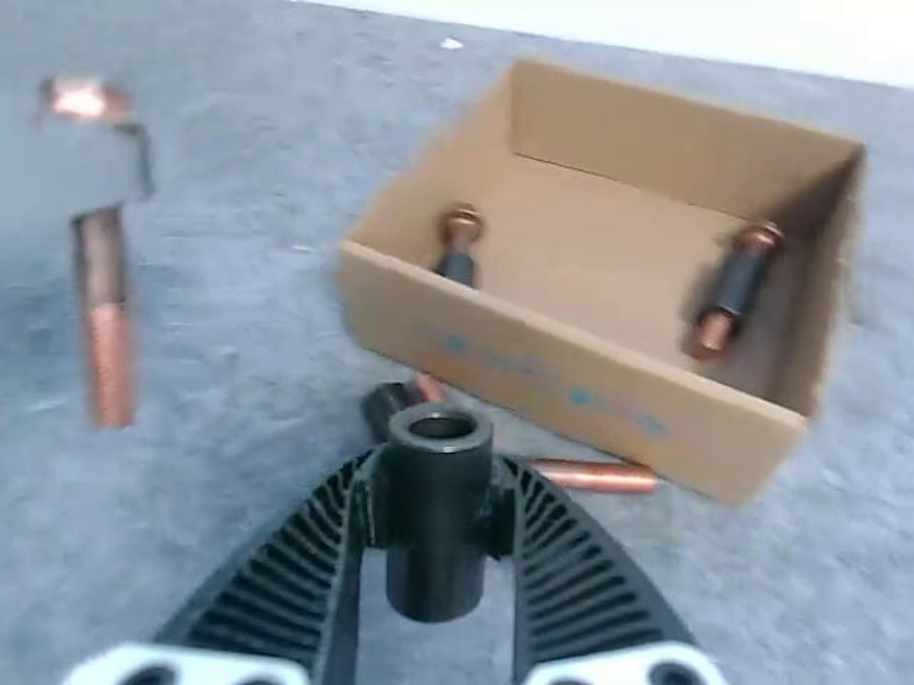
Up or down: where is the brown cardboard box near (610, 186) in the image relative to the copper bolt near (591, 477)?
up
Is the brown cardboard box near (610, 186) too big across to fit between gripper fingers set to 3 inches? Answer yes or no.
yes
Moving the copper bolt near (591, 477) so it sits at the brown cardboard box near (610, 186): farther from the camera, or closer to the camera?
farther
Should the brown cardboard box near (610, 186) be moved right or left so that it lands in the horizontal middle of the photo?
left
